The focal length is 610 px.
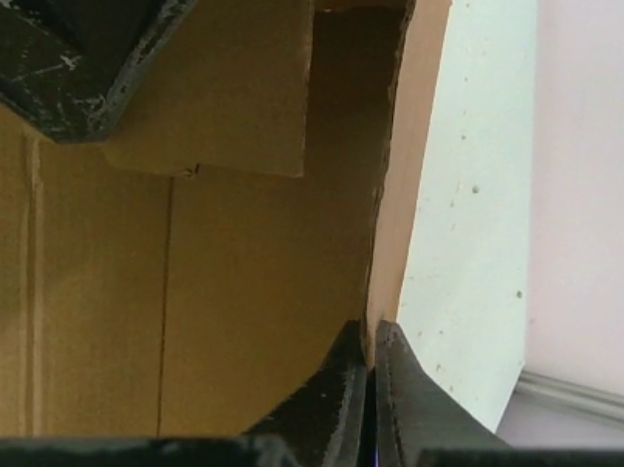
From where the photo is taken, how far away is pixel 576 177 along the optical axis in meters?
0.646

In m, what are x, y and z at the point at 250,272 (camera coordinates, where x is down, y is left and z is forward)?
(0.013, 0.021, 0.207)

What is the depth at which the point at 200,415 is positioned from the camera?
224 mm

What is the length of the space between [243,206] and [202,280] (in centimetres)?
3.5

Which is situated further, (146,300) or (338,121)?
(146,300)

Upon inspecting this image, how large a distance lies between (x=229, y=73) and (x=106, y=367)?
144mm

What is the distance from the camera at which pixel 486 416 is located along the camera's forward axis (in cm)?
68.4

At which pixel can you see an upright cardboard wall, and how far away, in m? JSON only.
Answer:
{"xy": [406, 122], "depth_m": 0.133}

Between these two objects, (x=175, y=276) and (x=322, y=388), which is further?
(x=175, y=276)

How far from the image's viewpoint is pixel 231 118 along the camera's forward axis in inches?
4.86

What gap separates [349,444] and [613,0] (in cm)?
58.5

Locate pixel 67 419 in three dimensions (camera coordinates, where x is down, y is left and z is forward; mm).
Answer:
(65, 85, 216)

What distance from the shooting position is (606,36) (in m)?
0.554

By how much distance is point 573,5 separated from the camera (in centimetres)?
55.7

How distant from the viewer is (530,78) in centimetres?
59.1

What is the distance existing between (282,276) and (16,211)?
81 mm

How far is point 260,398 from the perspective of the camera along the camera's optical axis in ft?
0.654

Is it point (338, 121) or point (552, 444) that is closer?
point (338, 121)
